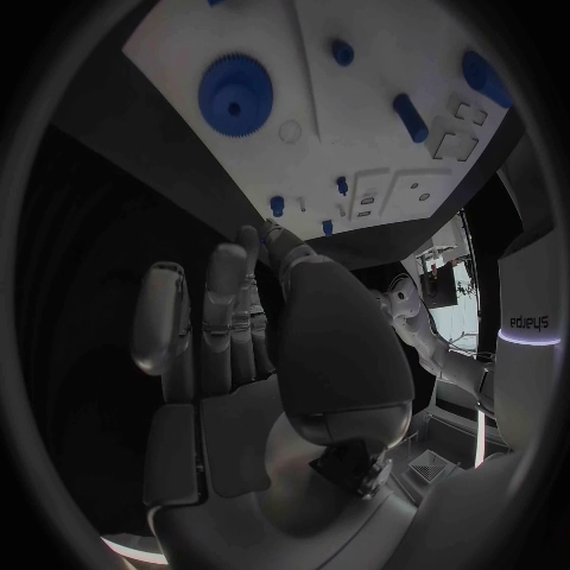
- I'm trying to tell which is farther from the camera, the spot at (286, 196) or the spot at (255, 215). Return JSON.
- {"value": "spot at (255, 215)"}
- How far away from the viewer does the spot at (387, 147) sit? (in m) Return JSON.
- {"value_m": 0.142}
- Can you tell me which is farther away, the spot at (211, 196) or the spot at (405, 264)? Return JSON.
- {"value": "spot at (405, 264)"}
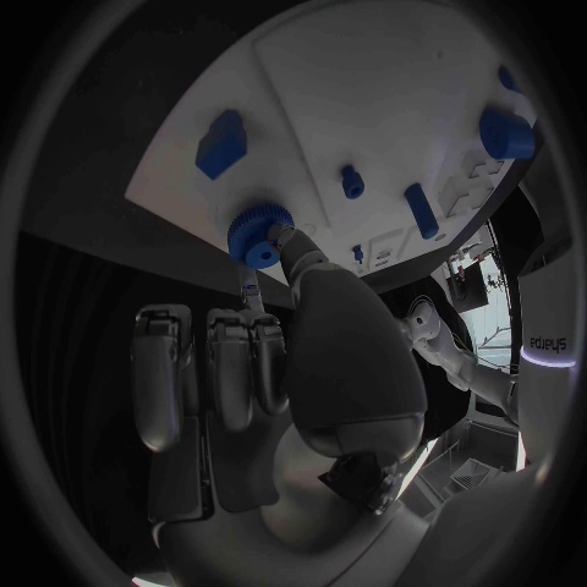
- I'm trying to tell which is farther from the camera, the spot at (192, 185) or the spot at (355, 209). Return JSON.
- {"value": "spot at (355, 209)"}
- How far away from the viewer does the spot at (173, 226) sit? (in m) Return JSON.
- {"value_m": 0.124}
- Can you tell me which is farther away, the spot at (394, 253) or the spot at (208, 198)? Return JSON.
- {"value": "spot at (394, 253)"}
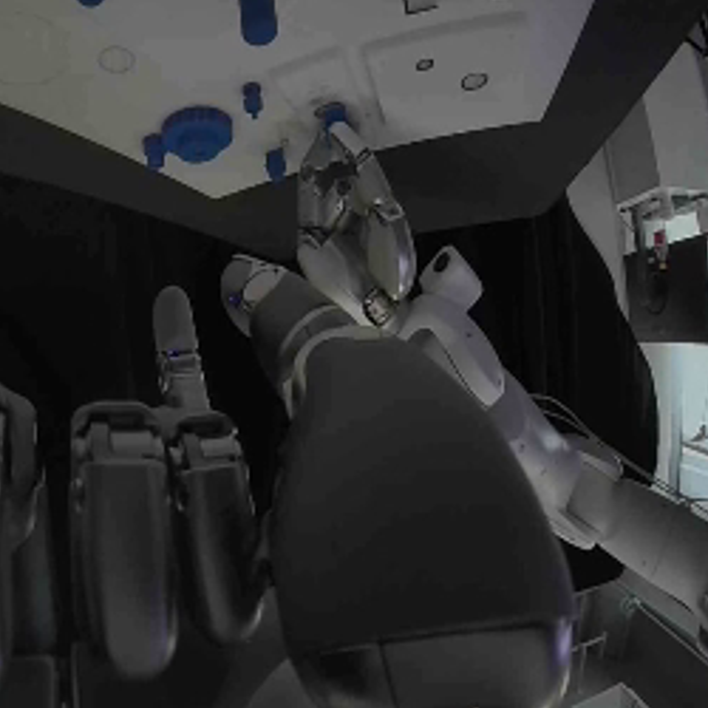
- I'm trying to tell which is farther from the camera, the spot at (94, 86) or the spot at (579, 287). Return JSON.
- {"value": "spot at (579, 287)"}
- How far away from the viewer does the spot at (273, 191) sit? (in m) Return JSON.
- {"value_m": 0.471}
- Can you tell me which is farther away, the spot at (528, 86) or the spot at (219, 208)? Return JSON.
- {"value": "spot at (219, 208)"}
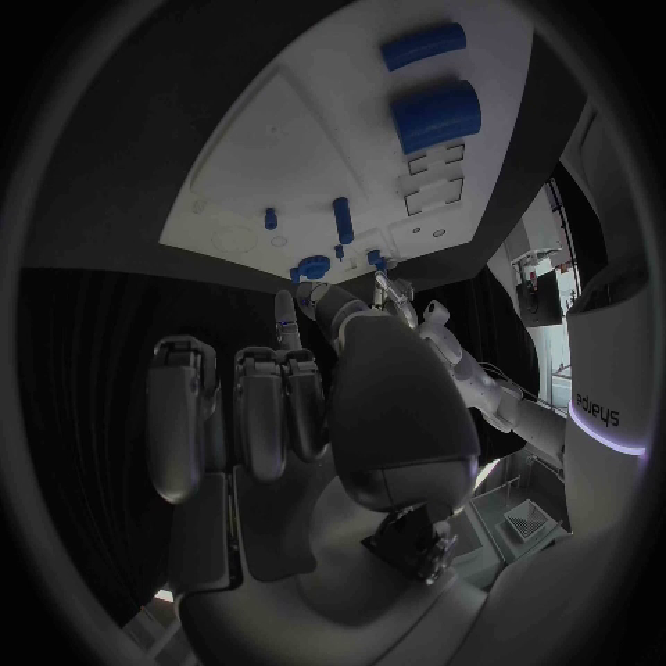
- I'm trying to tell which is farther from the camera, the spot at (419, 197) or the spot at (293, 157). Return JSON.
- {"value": "spot at (419, 197)"}
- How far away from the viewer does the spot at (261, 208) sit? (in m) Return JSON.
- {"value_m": 0.162}
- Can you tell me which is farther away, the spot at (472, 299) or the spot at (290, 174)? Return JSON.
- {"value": "spot at (472, 299)"}
